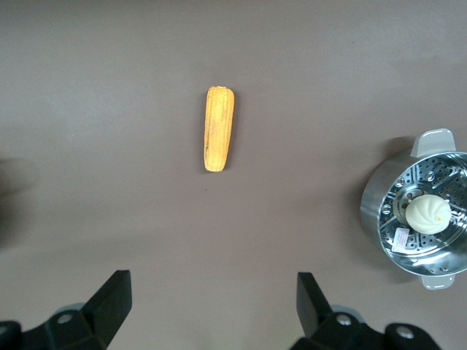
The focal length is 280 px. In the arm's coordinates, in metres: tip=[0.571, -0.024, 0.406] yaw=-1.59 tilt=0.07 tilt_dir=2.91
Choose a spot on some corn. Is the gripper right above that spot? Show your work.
Corn: at (220, 100)
Going straight down, the gripper lands at: (230, 168)
Offset right in the image ≈ -0.016 m
Offset up in the image ≈ 0.130 m
Image right, in the arm's axes = (cos(yaw), sin(yaw)) = (cos(-1.59), sin(-1.59)) = (-0.019, -1.000)
Image up, in the arm's axes = (-sin(yaw), cos(yaw)) = (1.000, -0.019)
Move = offset right * image right + offset up * image up = -0.016 * (-0.019, -1.000) + 0.130 * (1.000, -0.019) = (0.130, 0.014) m
Target = tip + move = (0.571, -0.024) + (0.130, 0.014) = (0.701, -0.010) m
Distance to move = sqrt(0.130^2 + 0.014^2) = 0.131 m
Lined up (within 0.02 m)? 0.131 >= 0.02, so no
